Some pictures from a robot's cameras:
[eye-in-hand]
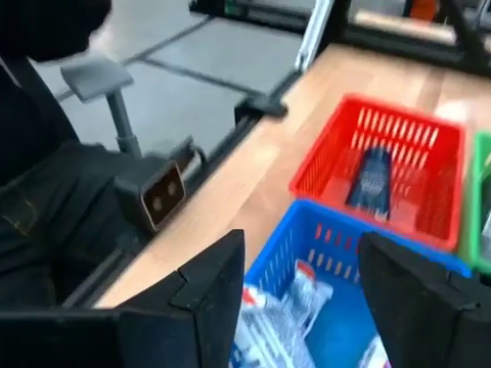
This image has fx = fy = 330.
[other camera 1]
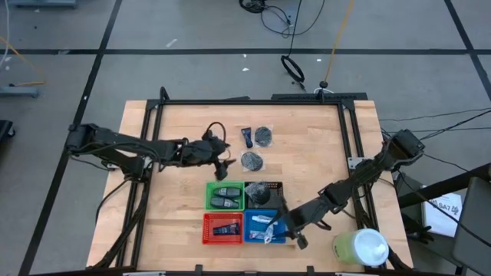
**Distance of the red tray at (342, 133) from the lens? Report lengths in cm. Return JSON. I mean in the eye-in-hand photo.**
{"estimate_cm": 33}

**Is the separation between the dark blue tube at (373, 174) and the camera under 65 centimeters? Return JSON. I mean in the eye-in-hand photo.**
{"estimate": true}

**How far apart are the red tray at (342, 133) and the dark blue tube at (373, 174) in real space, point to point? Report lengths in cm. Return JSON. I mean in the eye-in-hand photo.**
{"estimate_cm": 6}

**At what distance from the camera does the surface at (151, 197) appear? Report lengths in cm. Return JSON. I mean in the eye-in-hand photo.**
{"estimate_cm": 25}

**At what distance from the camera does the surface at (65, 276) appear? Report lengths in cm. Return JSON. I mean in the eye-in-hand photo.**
{"estimate_cm": 52}

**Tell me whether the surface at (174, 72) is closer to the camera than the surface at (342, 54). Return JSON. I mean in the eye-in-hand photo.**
{"estimate": false}

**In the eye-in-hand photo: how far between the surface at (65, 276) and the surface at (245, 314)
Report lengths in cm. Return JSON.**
{"estimate_cm": 46}

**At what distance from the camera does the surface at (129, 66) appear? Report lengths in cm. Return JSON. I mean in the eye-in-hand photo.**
{"estimate_cm": 220}

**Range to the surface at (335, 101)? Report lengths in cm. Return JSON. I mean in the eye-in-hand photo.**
{"estimate_cm": 42}

